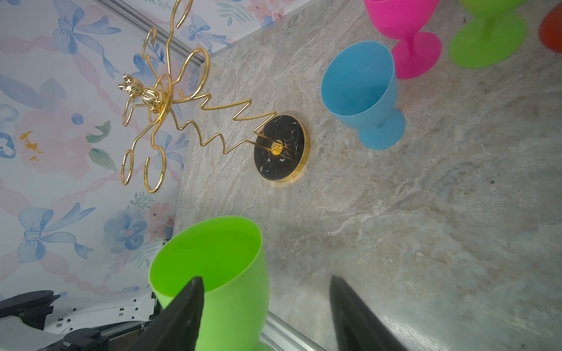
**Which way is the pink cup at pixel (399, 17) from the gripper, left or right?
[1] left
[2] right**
[2] right

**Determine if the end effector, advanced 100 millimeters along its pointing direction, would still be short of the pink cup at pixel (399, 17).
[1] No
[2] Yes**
[2] Yes

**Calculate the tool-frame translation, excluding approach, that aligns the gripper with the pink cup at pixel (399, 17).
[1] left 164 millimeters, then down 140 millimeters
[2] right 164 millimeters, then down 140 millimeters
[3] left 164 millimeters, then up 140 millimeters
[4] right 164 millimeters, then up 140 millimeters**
[4] right 164 millimeters, then up 140 millimeters

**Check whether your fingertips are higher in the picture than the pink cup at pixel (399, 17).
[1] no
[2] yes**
[1] no

